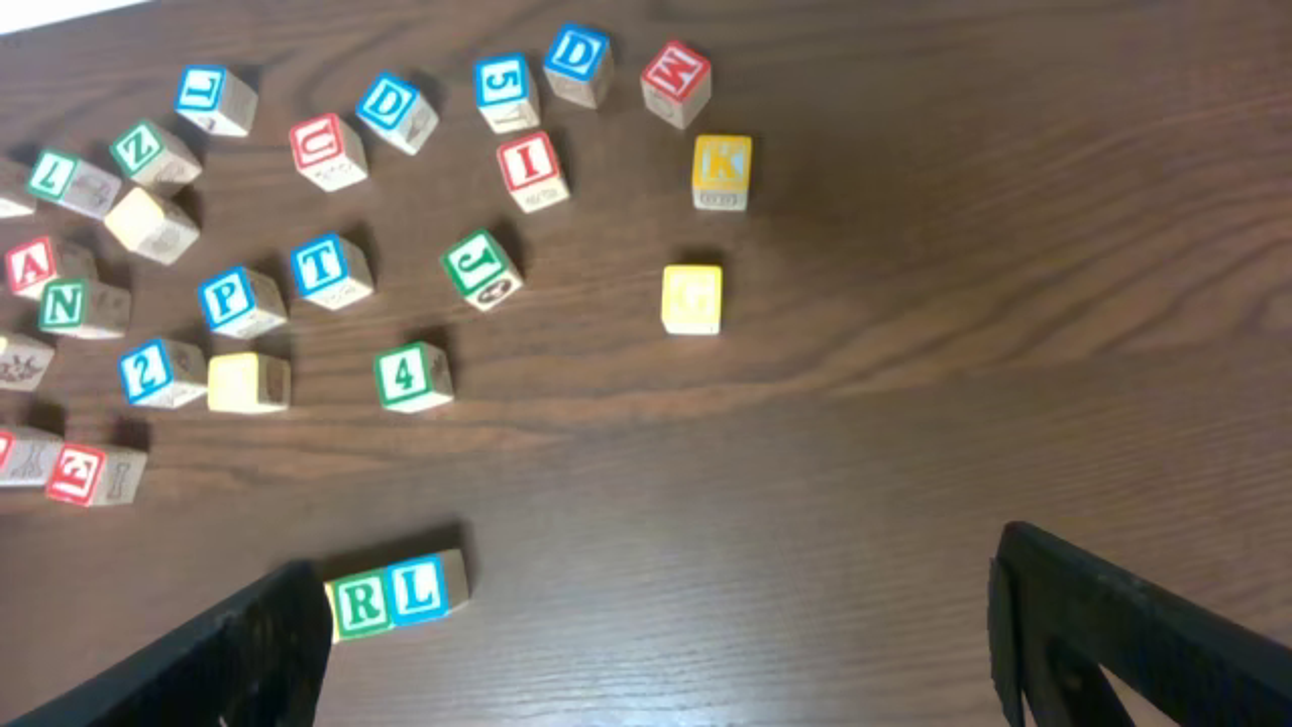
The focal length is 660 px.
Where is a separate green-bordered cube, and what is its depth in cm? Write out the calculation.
Position in the image: (477, 263)
Opposite edges: (460, 240), (500, 299)
Span in the image = √((500 - 460)² + (299 - 240)²) = 71 px
Physical span ≈ 3.9 cm
Distance = focal length · physical span / span in the image = 660 · 3.9 / 71 = 36.3 cm
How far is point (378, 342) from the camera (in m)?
0.39
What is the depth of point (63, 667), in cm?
38.0
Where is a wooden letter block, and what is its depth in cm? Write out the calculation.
Position in the image: (217, 99)
Opposite edges: (208, 133), (224, 70)
Span in the image = √((224 - 208)² + (133 - 70)²) = 65 px
Physical span ≈ 4.1 cm
Distance = focal length · physical span / span in the image = 660 · 4.1 / 65 = 41.6 cm
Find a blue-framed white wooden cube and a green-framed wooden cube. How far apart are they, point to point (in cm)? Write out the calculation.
Blue-framed white wooden cube: pixel (505, 81), depth ≈ 37.5 cm
Green-framed wooden cube: pixel (414, 382), depth ≈ 35.1 cm
Gap in the image plane ≈ 17.8 cm
Depth gap = 37.5 - 35.1 = 2.4 cm
Straight-line distance = √(gap in the image plane² + depth gap²) = √(17.8² + 2.4²) = 18.0 cm
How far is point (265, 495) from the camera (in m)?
0.38
